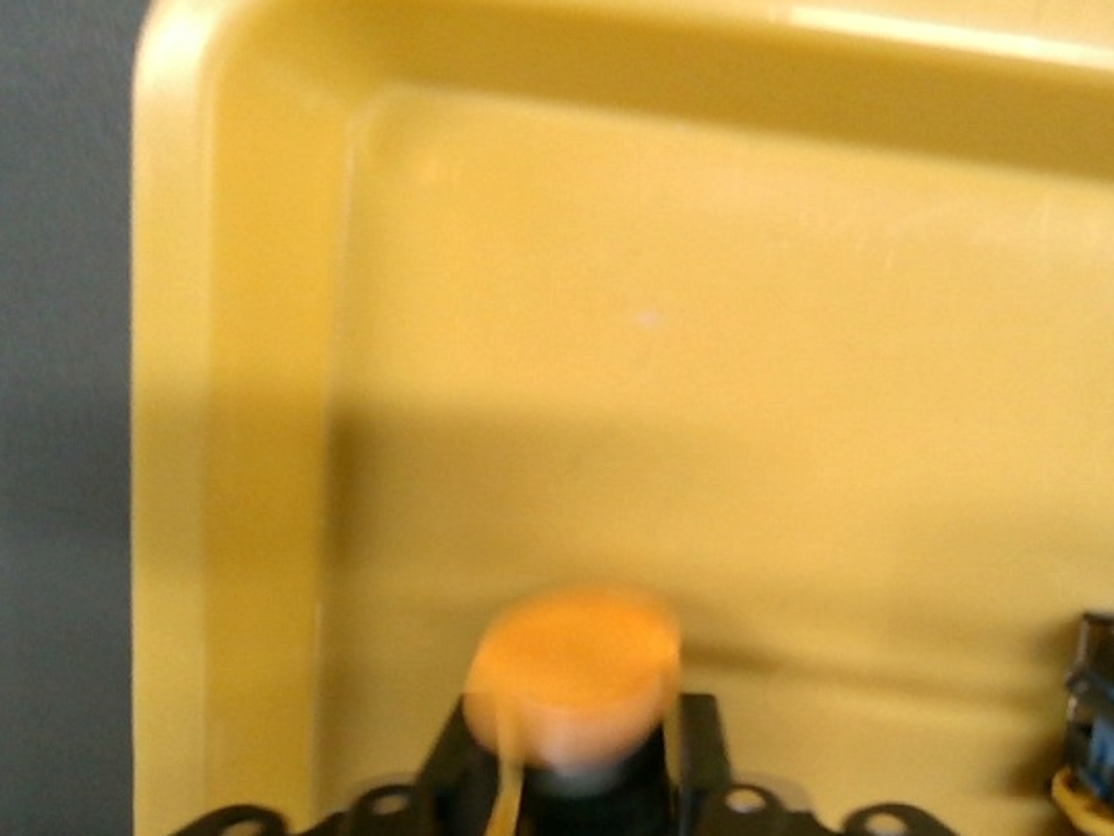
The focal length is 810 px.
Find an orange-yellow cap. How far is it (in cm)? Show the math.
Position in the image: (575, 671)
Endpoints: (467, 679), (679, 679)
Size in the image = 679 - 467 = 212 px
Physical size ≈ 3.9 cm
Distance = focal length · physical size / size in the image = 810 · 3.9 / 212 = 14.9 cm
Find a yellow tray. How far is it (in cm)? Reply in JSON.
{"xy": [679, 341], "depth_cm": 16.4}
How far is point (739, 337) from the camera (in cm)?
16.3
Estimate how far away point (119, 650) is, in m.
0.19
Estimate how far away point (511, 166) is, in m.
0.16
